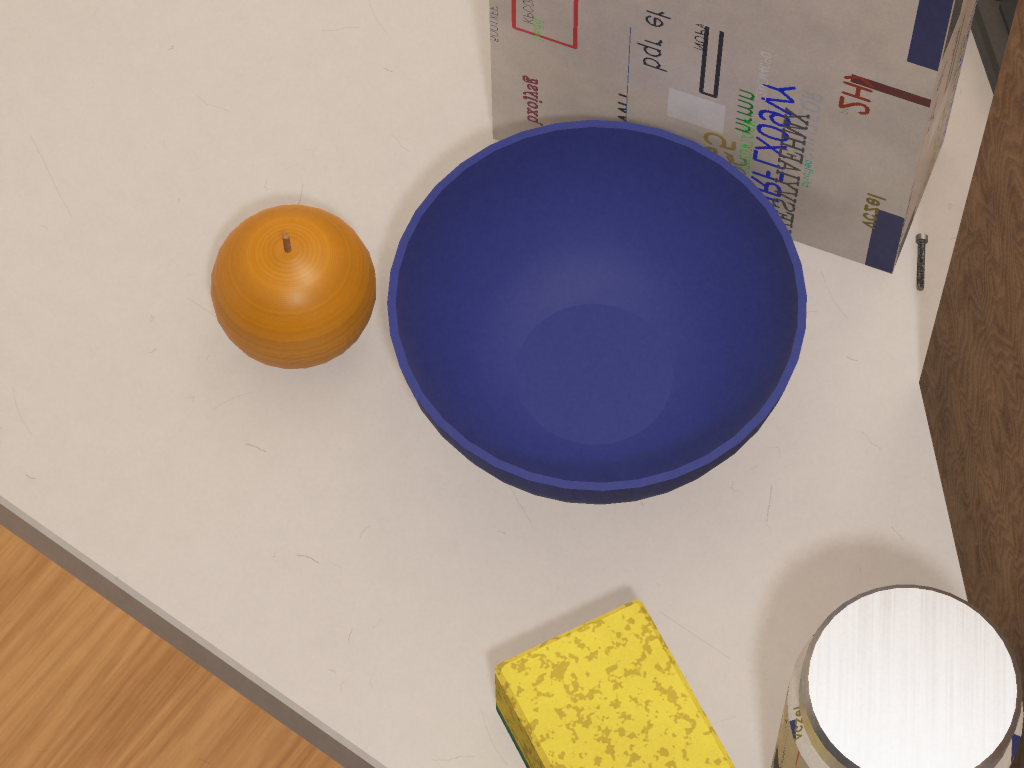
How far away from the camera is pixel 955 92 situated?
113.1 centimetres

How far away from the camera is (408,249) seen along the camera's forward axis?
103.5cm

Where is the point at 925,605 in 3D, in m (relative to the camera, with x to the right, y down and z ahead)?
(0.128, 0.069, 0.911)

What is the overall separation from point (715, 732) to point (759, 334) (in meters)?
0.155

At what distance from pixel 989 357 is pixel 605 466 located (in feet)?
0.536

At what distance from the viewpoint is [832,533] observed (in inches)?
41.31

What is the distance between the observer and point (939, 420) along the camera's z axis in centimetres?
104.6

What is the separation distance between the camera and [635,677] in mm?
984

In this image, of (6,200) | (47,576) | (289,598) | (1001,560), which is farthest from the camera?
(47,576)

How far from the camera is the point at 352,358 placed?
1.082 meters

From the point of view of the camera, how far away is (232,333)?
41.40 inches

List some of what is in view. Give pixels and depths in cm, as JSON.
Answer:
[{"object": "bolt", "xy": [921, 260], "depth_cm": 109.4}]

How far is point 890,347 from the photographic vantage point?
1082mm

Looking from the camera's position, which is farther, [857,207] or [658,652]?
[857,207]

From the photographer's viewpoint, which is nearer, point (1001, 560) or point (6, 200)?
point (1001, 560)

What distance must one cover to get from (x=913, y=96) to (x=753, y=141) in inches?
3.18

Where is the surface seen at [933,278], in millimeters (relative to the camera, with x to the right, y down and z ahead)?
(157, -39, 1095)

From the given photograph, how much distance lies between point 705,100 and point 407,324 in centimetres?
13.2
